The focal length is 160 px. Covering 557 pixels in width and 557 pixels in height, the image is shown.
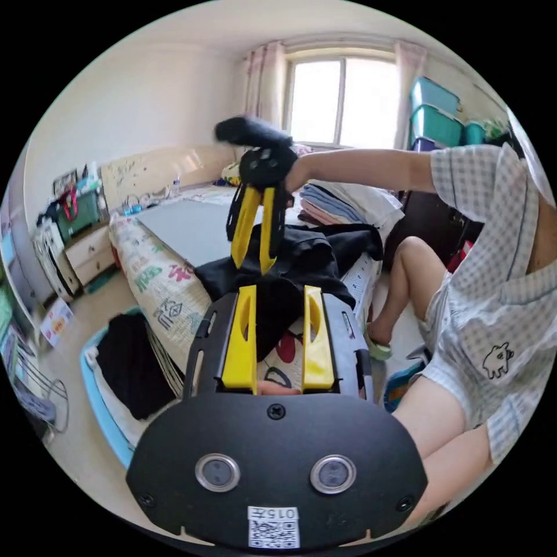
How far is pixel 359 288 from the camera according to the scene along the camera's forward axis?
361 mm

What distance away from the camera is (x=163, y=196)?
122.4 cm

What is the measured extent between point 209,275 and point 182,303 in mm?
83

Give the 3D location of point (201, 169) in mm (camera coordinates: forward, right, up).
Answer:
(1774, -1105, 1586)

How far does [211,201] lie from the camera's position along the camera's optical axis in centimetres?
103.3

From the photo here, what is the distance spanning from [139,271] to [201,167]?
2.19 m

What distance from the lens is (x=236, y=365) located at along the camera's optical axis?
0.216ft

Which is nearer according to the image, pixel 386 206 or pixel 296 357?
pixel 296 357

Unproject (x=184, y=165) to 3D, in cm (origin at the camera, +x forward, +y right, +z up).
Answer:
(156.4, -125.0, 155.0)

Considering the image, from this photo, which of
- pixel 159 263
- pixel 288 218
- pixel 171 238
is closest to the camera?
pixel 159 263

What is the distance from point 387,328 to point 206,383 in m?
0.79

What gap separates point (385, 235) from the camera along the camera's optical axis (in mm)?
581

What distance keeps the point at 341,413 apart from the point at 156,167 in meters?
2.40

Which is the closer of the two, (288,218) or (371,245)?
(371,245)

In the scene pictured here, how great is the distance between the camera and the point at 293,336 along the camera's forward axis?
240 millimetres

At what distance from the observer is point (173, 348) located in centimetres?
24.6

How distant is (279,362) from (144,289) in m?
0.39

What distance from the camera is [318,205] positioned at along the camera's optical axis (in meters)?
0.64

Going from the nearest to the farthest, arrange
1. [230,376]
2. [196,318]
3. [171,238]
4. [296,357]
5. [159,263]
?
[230,376], [296,357], [196,318], [159,263], [171,238]

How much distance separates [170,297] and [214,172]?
2.46 meters

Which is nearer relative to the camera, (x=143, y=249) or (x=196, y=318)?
(x=196, y=318)

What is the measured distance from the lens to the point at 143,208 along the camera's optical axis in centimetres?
104.3

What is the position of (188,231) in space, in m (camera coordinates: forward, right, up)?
(0.569, -0.367, 0.207)
